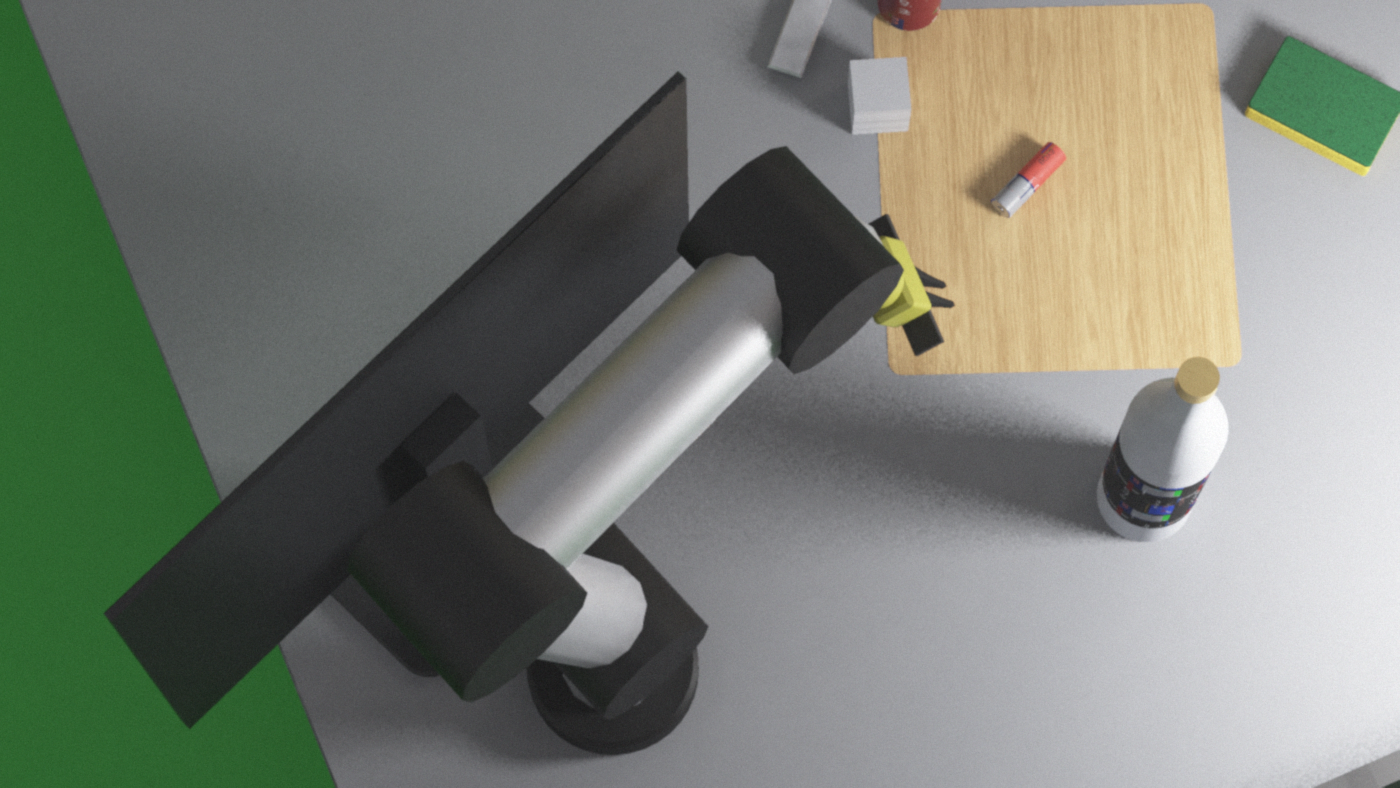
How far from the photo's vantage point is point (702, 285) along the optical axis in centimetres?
206.6

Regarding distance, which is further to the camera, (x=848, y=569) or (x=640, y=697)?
(x=848, y=569)

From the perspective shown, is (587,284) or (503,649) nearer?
(503,649)

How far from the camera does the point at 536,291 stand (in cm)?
228.4

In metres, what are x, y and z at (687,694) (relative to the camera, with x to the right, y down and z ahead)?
(-0.010, 0.232, 2.485)

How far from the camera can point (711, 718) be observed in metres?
2.514

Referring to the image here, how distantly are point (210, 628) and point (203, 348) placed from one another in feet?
1.346

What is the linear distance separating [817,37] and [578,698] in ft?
1.975

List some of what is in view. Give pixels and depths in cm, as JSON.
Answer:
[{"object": "battery", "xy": [1028, 179], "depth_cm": 263.1}, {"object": "block", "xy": [879, 95], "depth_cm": 262.7}]

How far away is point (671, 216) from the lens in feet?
7.912

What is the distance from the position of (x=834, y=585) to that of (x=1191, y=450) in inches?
13.12

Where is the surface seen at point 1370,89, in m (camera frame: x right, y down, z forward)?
(0.551, -0.250, 2.650)

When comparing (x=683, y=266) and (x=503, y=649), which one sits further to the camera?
(x=683, y=266)

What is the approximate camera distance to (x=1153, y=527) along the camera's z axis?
251.6cm

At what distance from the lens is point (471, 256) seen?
263.5 cm

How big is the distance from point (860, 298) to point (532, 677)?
21.38 inches

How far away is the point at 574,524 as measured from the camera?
1998 millimetres

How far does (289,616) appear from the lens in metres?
2.386
